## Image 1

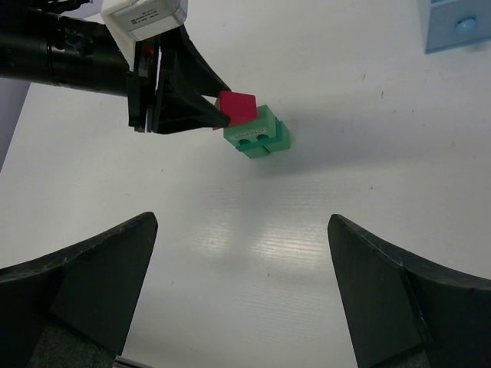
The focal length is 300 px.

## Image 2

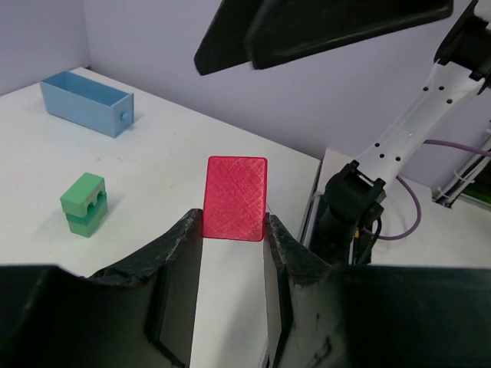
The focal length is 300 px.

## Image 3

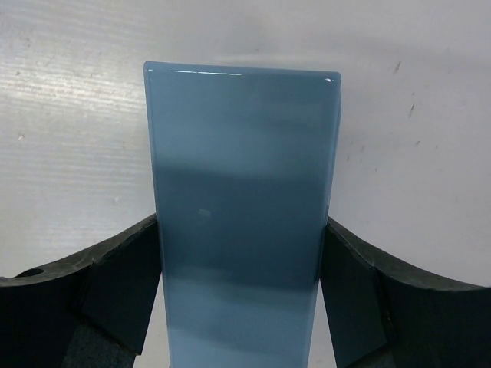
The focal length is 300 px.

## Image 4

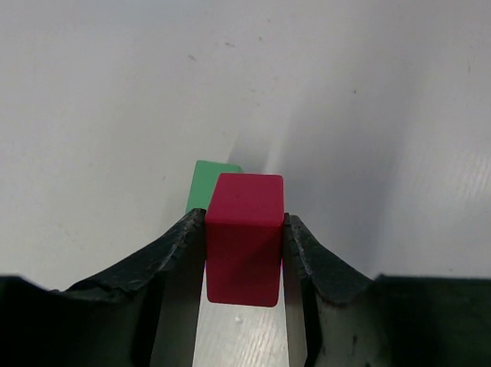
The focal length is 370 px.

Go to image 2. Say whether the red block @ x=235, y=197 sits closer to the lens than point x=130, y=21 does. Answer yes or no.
Yes
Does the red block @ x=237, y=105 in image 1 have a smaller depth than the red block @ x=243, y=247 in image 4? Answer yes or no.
No
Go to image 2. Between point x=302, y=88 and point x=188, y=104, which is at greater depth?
Point x=188, y=104
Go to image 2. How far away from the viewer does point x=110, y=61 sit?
About 32.6 inches
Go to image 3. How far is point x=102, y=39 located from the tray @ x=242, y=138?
About 5.4 inches
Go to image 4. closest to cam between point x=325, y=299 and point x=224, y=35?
Point x=325, y=299
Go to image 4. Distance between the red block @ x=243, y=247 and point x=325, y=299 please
About 3.1 inches
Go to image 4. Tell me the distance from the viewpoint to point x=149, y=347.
About 2.9 inches
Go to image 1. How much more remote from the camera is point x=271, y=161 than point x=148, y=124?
About 5.1 inches
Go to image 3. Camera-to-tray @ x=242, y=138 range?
About 4.6 inches
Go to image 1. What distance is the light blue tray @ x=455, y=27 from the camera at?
About 12.8 inches
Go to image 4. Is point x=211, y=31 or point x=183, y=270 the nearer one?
Point x=183, y=270
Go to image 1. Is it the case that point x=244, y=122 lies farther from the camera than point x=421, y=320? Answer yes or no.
Yes
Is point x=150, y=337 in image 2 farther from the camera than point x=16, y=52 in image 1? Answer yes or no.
No
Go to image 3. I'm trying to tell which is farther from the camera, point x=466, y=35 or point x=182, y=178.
Point x=466, y=35
